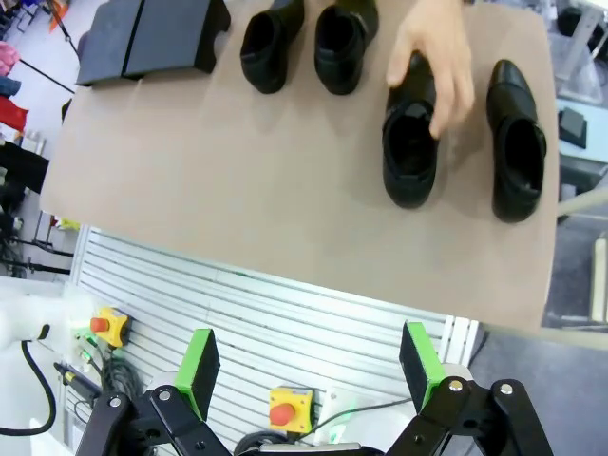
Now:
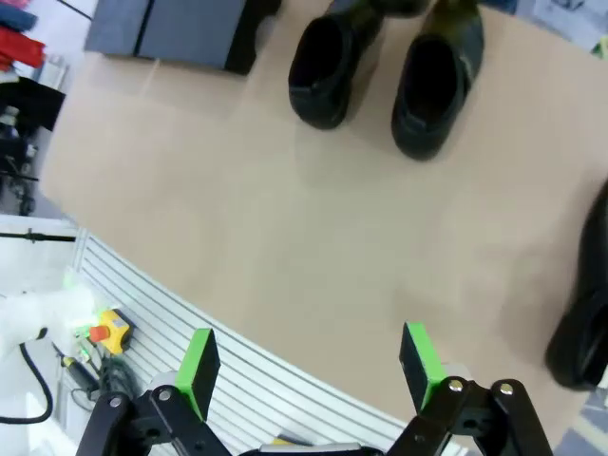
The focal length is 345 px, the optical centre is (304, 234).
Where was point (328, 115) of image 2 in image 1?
[270, 78]
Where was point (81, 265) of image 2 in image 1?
[79, 279]
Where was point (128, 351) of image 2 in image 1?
[128, 346]
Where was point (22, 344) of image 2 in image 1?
[24, 342]
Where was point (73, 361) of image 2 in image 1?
[75, 375]
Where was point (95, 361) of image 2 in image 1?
[96, 361]
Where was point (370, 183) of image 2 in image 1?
[310, 120]
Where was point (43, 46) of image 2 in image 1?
[26, 111]
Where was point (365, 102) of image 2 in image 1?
[298, 70]
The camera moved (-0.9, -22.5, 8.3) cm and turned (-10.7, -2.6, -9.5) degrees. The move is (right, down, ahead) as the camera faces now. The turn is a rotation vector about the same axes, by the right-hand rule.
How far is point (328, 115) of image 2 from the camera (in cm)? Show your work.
In image 1: (270, 78)
Lens distortion: too large to triangulate
Depth by eye ~ 41.1 cm
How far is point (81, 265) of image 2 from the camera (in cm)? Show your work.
In image 1: (79, 279)
Lens distortion: too large to triangulate
Depth by eye ~ 81.3 cm
